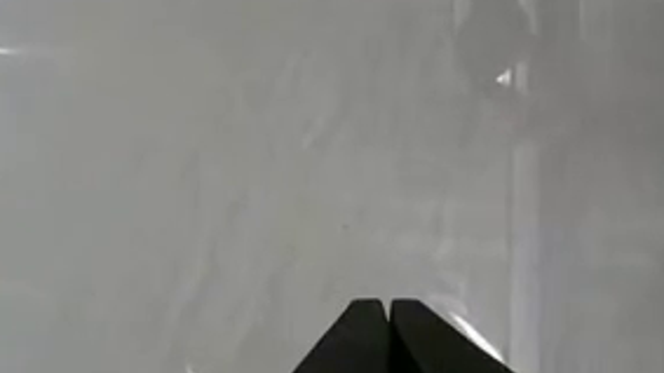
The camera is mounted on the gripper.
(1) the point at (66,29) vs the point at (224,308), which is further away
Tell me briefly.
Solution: the point at (66,29)
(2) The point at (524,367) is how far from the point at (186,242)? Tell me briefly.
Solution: It comes to 136 mm.
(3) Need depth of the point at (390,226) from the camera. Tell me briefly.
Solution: Estimated at 297 mm.
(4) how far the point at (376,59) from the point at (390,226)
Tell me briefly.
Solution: Around 89 mm.
